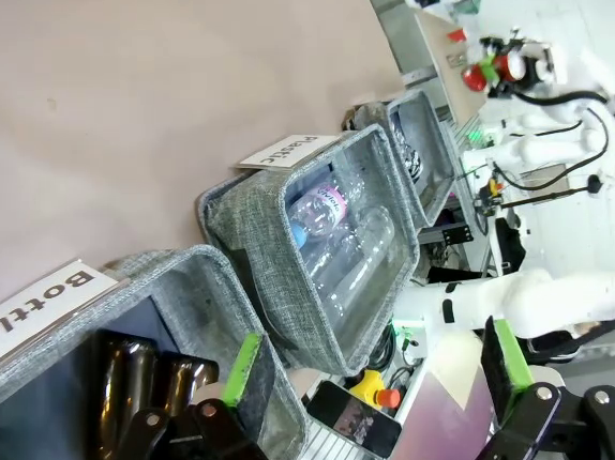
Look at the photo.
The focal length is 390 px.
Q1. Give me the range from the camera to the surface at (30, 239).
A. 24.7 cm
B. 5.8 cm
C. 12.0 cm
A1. A

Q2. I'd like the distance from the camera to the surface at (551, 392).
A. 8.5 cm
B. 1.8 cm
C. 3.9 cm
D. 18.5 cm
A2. A

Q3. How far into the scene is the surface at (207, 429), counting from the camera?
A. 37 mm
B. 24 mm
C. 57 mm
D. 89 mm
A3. D

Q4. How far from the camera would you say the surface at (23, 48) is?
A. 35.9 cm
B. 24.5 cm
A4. B

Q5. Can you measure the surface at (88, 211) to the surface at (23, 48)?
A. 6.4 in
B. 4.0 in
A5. A

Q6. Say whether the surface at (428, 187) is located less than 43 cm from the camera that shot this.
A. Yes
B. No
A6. B

